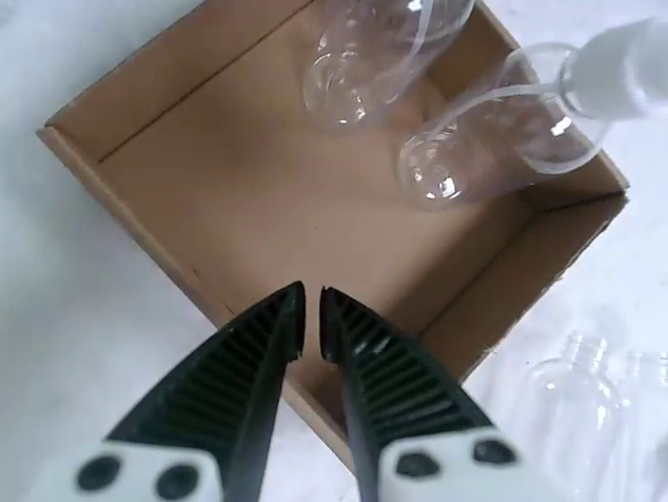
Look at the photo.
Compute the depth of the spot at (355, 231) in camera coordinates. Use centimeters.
25 centimeters
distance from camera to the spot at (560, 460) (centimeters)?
26 centimeters
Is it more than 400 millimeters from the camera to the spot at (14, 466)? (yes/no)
no
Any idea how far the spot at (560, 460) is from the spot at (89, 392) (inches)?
10 inches
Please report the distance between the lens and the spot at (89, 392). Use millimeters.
218 millimeters
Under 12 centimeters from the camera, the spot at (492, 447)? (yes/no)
yes
